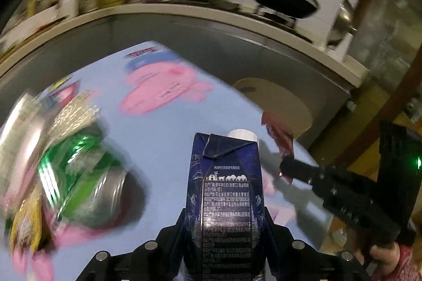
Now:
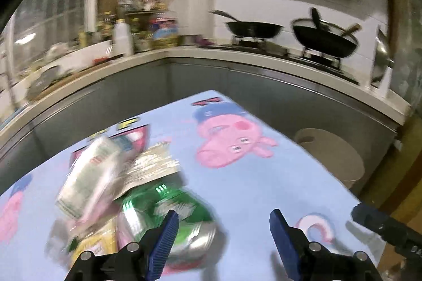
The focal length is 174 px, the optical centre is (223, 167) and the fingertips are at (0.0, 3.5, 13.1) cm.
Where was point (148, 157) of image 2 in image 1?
[67, 112]
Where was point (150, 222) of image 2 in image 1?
[62, 179]
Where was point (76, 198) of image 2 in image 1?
[3, 165]
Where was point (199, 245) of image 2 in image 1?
[107, 197]
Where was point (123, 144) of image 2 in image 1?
[48, 104]
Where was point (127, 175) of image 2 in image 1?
[49, 134]
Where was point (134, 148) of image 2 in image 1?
[60, 107]
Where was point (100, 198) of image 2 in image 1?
[29, 164]
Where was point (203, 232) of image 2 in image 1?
[111, 184]
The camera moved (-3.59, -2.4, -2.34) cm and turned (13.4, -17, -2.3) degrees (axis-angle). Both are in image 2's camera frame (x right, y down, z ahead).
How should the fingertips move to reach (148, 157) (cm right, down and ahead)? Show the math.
Match in image 1: (67, 112)
Lens distortion: too large to triangulate
Depth by eye: about 24.0 cm
Right of the camera: about -11.1 cm
Down from the camera: about -1.5 cm
Offset = (right, down, depth) - fingertips = (-11.1, -1.5, 24.0) - (0.0, 3.5, 13.1) = (-11.1, -5.0, 10.9) cm
Between the fingers? no
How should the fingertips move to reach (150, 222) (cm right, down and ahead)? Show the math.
Match in image 1: (62, 179)
Lens distortion: too large to triangulate
Depth by eye: about 16.6 cm
Right of the camera: about -7.8 cm
Down from the camera: about 5.8 cm
Offset = (right, down, depth) - fingertips = (-7.8, 5.8, 16.6) - (0.0, 3.5, 13.1) = (-7.8, 2.3, 3.5) cm
Between the fingers? no
